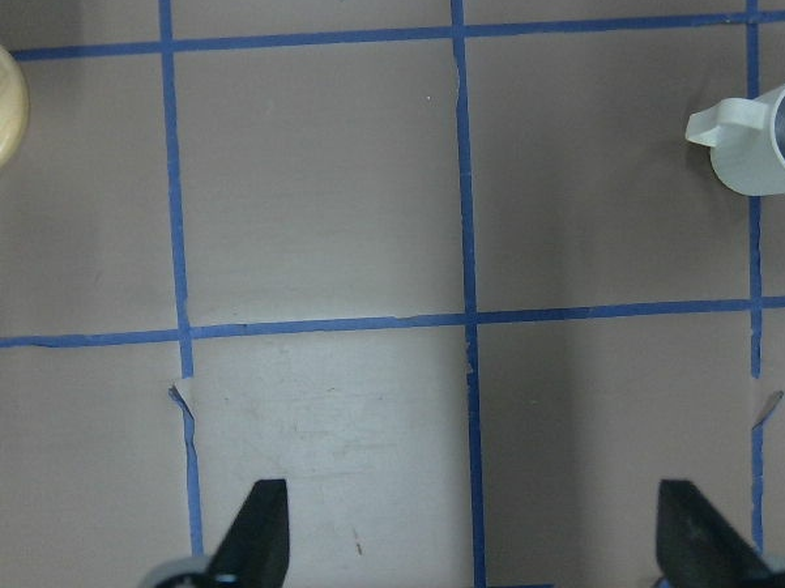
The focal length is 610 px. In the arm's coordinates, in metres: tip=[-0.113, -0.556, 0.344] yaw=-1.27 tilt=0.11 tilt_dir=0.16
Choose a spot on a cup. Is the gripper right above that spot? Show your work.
Cup: pixel (771, 143)
Where the gripper would land: (434, 341)
Offset right in the image ≈ 0.229 m
Offset up in the image ≈ 0.140 m
Image right, in the arm's axes = (cos(yaw), sin(yaw)) = (cos(-1.27), sin(-1.27)) = (0.296, -0.955)
Image up, in the arm's axes = (-sin(yaw), cos(yaw)) = (0.955, 0.296)
Move = offset right × image right + offset up × image up = 0.229 × (0.296, -0.955) + 0.140 × (0.955, 0.296) = (0.201, -0.177) m
Target = tip + move = (-0.113, -0.556) + (0.201, -0.177) = (0.088, -0.733) m
Length of the move = √(0.201² + (-0.177)²) = 0.268 m
Lined up (within 0.02 m)? 0.268 ≥ 0.02, so no
